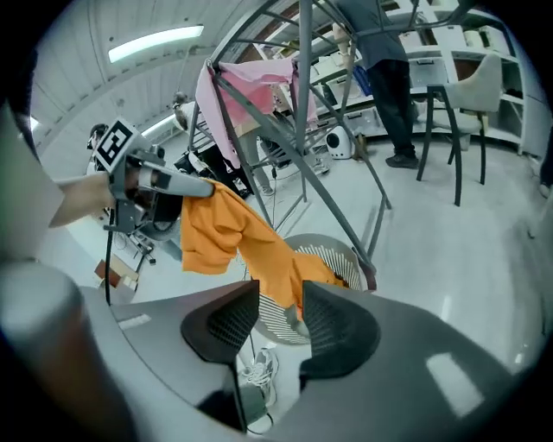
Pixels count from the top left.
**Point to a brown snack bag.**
Not found.

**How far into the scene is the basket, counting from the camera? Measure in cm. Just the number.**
37.6

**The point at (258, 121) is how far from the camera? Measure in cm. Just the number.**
29.1

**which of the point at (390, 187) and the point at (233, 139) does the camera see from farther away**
point at (390, 187)

